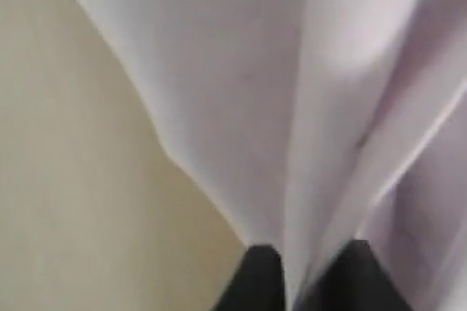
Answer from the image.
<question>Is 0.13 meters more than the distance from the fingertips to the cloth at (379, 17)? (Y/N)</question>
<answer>Y</answer>
